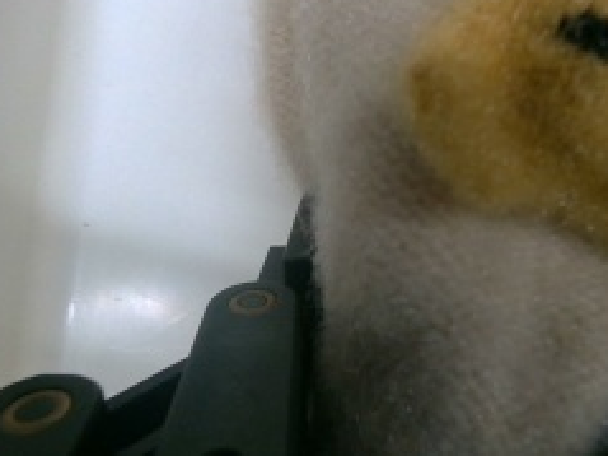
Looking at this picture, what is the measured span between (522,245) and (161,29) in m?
0.093

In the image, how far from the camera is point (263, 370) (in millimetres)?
67

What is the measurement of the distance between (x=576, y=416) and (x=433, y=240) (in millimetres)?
25

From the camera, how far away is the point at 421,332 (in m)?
0.062

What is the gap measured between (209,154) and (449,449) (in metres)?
0.084

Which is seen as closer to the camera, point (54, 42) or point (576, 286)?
point (576, 286)

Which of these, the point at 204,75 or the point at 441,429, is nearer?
the point at 441,429

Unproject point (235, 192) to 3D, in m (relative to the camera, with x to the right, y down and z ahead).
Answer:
(-0.015, -0.008, 0.127)

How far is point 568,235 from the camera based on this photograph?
0.057 m

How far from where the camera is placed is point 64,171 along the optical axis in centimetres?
12.3

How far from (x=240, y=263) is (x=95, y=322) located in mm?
33

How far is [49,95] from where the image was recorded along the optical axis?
0.119m

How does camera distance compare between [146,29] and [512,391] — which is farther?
[146,29]

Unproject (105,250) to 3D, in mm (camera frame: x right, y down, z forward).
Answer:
(-42, 5, 126)

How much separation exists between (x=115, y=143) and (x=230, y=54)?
0.031 metres

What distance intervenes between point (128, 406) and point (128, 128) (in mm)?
69

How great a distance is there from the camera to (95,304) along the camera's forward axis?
0.417 ft

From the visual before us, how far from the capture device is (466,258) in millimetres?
60

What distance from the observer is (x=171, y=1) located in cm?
11.9

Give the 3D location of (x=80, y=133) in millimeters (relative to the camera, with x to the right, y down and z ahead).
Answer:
(-46, -20, 122)

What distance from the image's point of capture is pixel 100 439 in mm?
64
